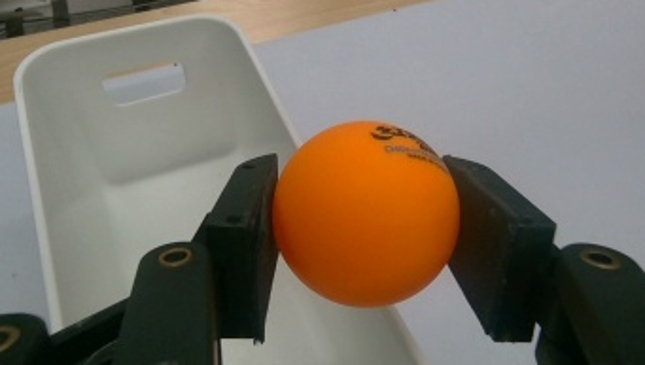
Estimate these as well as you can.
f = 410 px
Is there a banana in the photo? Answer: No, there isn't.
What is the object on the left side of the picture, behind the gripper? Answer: It is a white plastic bin with a handle slot.
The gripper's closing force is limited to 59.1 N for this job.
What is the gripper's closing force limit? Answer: The closing force limit is 59.1 N.
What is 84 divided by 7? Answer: 12
How far off is point <243, 237> from whoever took this picture? Answer: Along the camera's viewing axis, point <243, 237> is 7.4 cm out.
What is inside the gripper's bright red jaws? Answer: The jaws are black, not red; they hold an orange ball.
How far is point <101, 133> located from the white bin at <87, 159>? Answer: The distance of point <101, 133> from the white bin at <87, 159> is about 1.7 cm.
